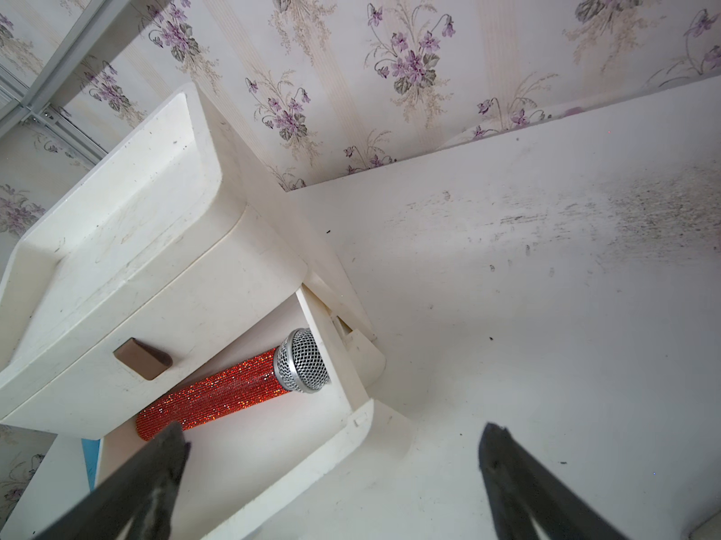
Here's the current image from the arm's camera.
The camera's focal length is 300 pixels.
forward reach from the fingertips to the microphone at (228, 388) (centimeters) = 14
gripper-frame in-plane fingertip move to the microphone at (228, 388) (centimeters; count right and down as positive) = [-9, 13]
